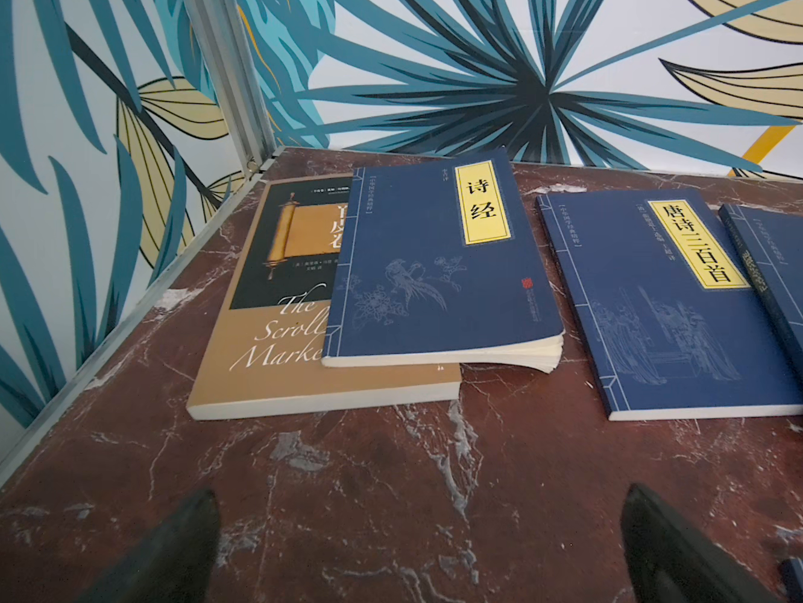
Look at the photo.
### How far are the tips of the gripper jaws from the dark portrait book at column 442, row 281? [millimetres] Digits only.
162

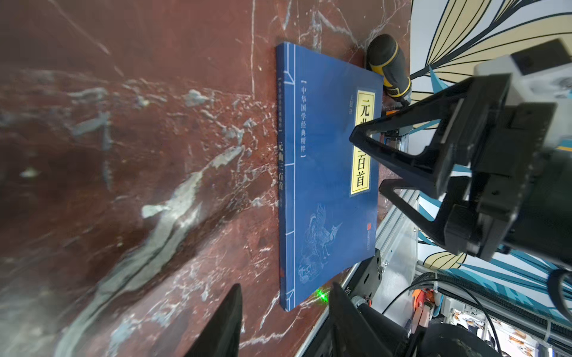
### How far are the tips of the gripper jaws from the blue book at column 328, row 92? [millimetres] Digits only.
132

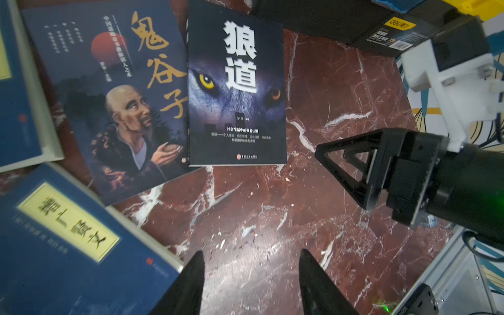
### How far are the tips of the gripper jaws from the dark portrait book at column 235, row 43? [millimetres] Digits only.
258

